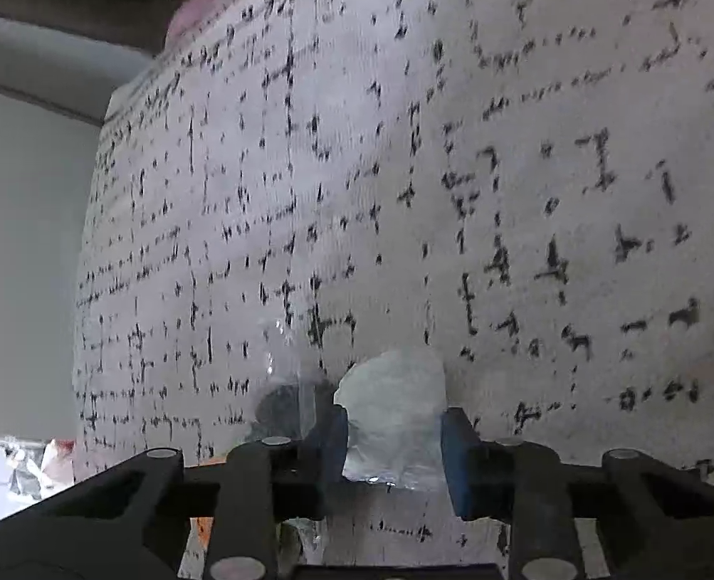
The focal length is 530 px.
Prompt: What is the distance between the camera and the spot at pixel 287,366?
Response: 24.2 cm

Prompt: which is nearer, the spot at pixel 162,107 or the spot at pixel 526,499
Response: the spot at pixel 526,499

Prompt: What's the distance from my viewpoint to the spot at pixel 343,66?
Response: 24.5 cm

Prompt: Say the depth of the spot at pixel 550,231.
Response: 15.4 cm

